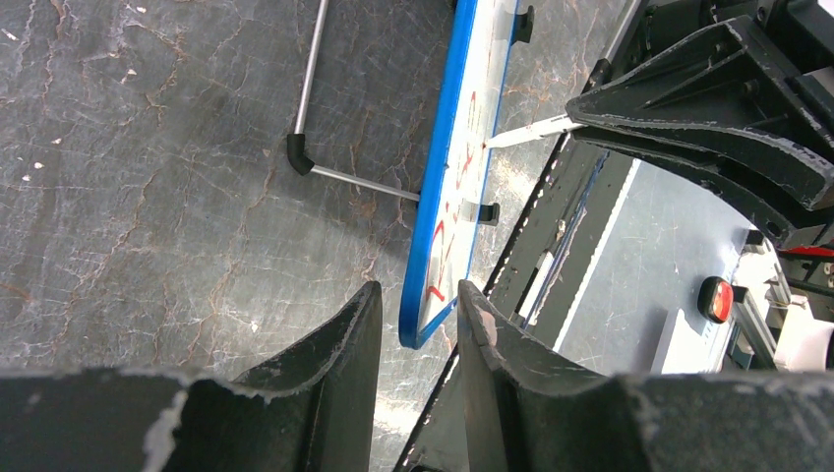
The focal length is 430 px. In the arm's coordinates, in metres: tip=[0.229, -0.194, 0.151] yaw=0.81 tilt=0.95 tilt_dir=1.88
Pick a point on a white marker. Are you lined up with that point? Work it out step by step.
White marker: at (557, 125)
Spot straight below the gripper: (418, 290)
Offset right in the picture ≈ 0.117 m
Offset up in the picture ≈ 0.073 m
Picture right, in the arm's axes = (cos(yaw), sin(yaw)) = (cos(0.81), sin(0.81)) = (0.689, 0.724)
Picture up, in the arm's axes = (-sin(yaw), cos(yaw)) = (-0.724, 0.689)
Move = offset right · picture right + offset up · picture up = 0.117 · (0.689, 0.724) + 0.073 · (-0.724, 0.689) = (0.028, 0.135) m
Target = tip + move = (0.229, -0.194) + (0.028, 0.135) = (0.257, -0.059) m
Length of the move = √(0.028² + 0.135²) = 0.138 m
Lined up (within 0.02 m)? 0.138 ≥ 0.02, so no
